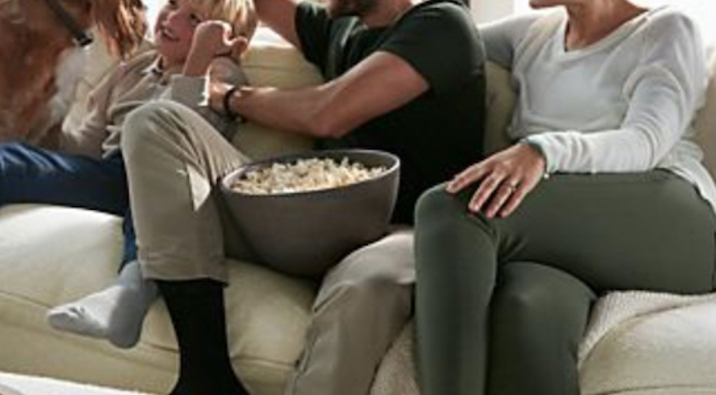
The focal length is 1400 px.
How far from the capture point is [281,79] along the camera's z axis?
2752 millimetres

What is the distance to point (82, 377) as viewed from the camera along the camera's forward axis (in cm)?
224

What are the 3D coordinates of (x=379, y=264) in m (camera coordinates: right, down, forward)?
(0.03, 0.10, 2.09)

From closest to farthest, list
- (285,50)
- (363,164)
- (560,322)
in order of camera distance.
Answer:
(560,322), (363,164), (285,50)

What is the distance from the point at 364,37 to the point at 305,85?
0.18 meters

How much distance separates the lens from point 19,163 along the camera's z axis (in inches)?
99.1

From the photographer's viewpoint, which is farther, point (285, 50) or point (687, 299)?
point (285, 50)

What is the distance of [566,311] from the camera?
197cm

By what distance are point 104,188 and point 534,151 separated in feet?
2.92

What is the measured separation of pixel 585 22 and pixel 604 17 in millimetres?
35

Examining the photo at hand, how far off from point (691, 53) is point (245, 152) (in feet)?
2.81

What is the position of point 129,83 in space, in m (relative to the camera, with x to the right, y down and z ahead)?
(-0.45, -0.22, 2.73)

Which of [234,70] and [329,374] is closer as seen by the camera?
[329,374]

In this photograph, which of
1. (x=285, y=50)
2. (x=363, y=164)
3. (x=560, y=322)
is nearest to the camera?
(x=560, y=322)

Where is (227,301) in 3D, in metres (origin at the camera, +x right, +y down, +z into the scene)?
(-0.20, 0.16, 2.16)

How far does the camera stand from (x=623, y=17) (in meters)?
2.42

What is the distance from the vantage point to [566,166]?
6.96ft

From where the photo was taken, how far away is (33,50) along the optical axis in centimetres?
262

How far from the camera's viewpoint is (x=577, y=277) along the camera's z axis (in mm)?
2113

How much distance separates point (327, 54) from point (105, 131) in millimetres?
457

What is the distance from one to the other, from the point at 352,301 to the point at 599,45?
27.1 inches

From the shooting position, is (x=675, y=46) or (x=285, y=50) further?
(x=285, y=50)

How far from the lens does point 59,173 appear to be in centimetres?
256
